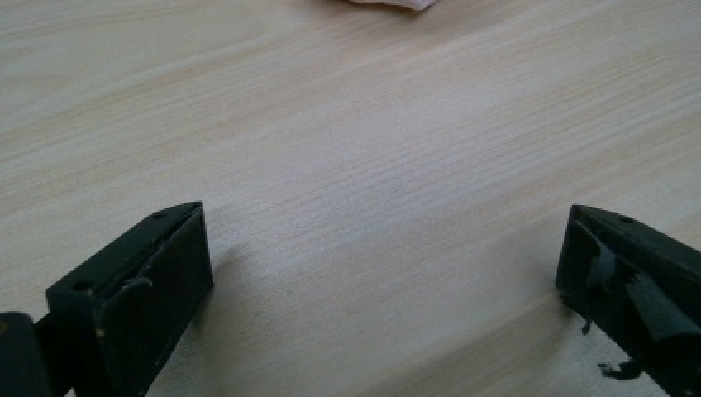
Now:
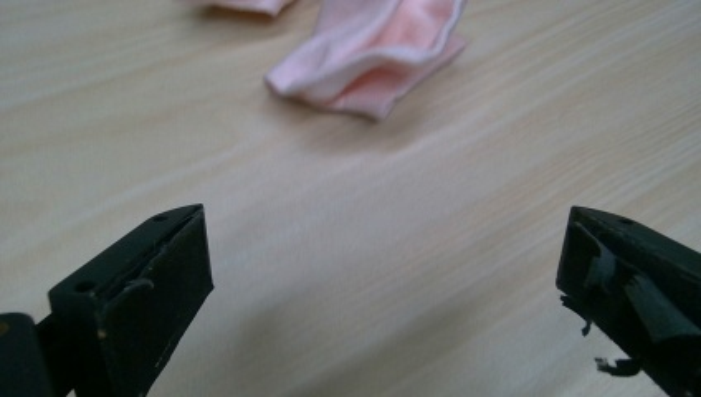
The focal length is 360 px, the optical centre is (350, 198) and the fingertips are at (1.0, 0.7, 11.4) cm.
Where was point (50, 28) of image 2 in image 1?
out of view
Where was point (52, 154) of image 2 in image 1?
[82, 35]
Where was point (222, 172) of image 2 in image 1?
[247, 57]
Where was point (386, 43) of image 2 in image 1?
out of view
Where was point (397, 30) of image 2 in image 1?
out of view
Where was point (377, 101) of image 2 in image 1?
out of view
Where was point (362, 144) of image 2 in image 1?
[397, 39]
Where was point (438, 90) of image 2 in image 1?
out of view
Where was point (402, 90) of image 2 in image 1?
out of view
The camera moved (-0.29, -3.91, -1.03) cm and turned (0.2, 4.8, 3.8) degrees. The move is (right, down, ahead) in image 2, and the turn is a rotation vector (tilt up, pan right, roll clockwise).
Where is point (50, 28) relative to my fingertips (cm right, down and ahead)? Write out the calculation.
Match in image 1: out of view, so can't triangulate
Estimated depth ~ 17.1 cm
Right of the camera ~ -14.4 cm
Down from the camera ~ -8.1 cm
Offset = (right, down, depth) - fingertips = (-14.4, -8.1, 17.1) - (1.0, 0.7, 11.4) = (-15.4, -8.8, 5.7) cm
Is that point where the fingertips would close? no
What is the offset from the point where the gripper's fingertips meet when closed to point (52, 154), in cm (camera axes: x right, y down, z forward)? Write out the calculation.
Match in image 1: (82, 35)
Lens distortion: small
With the camera's turn undone = (82, 35) rotated by (-0.2, -4.8, -3.8) degrees = (21, 45)
Disparity in y = 45 - 154 = -109 px
Pixels from centre = 45 - 198 = -153 px
Depth = (focal length * move down - pixels from centre * move ahead) / disparity = (360 * (-3.91) - (-153) * (-1.03)) / (-109) = (-1407.6 - 157.59) / (-109) = -1565.19 / (-109) = 14.4 cm
Right of the camera ~ -12.1 cm
Down from the camera ~ -1.8 cm
Offset = (right, down, depth) - fingertips = (-12.1, -1.8, 14.4) - (1.0, 0.7, 11.4) = (-13.1, -2.5, 3.0) cm
Is that point where the fingertips would close? no
